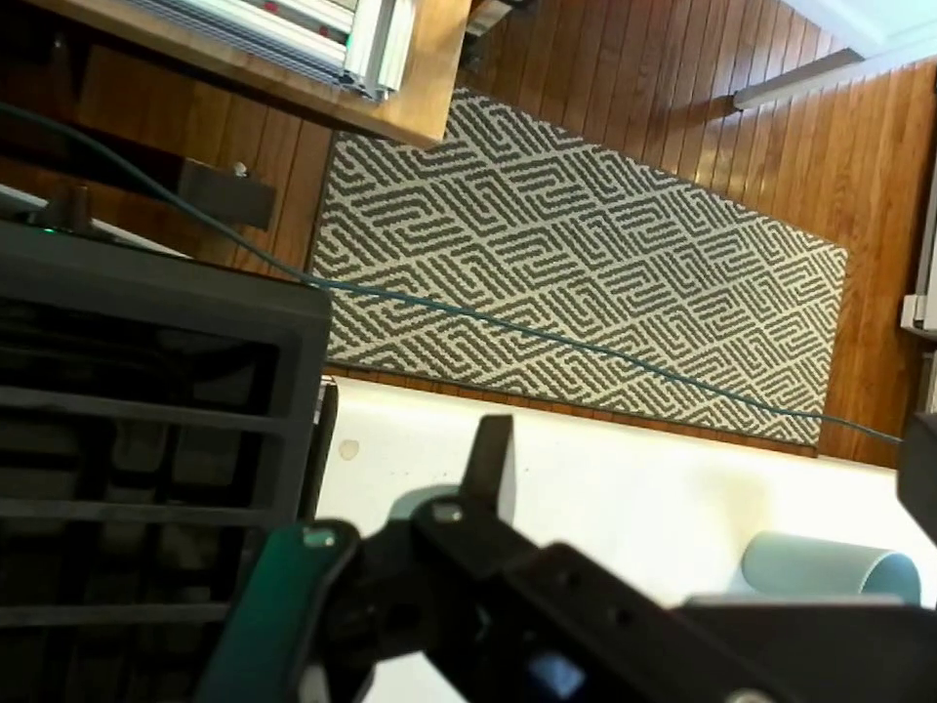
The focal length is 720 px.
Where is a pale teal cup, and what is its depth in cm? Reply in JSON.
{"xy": [813, 566], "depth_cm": 56.7}
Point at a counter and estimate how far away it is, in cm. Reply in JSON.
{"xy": [629, 509], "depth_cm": 56.3}
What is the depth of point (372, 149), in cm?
142.4
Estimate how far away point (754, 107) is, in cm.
206.9
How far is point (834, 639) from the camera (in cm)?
8.9
